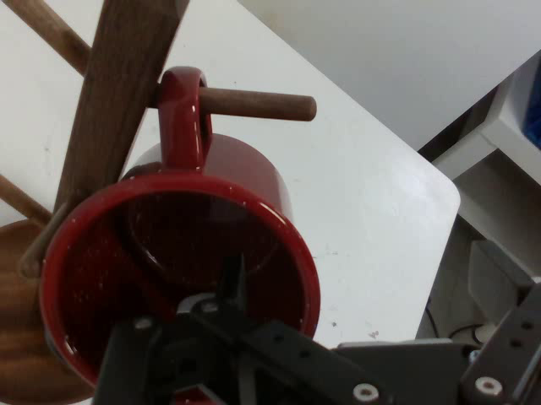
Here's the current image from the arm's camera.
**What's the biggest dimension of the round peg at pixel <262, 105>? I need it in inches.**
1.7

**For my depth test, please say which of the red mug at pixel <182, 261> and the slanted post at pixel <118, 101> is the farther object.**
red mug

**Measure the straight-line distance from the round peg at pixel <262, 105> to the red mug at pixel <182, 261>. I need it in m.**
0.104

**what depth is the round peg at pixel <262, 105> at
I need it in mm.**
186

